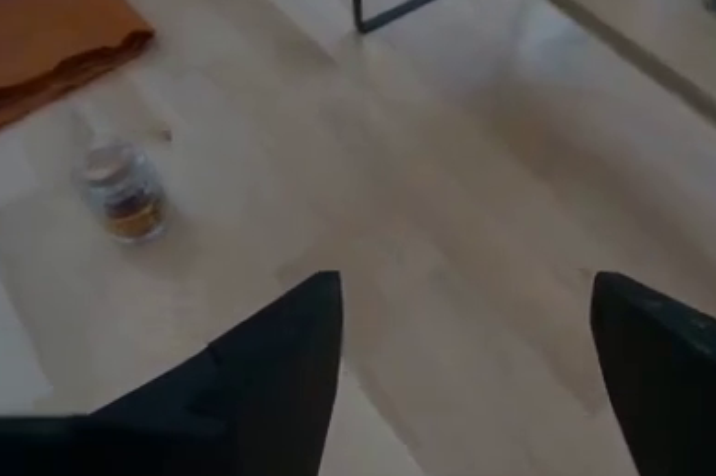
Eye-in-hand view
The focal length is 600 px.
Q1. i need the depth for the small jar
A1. 322 millimetres

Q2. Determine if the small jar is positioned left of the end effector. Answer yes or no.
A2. yes

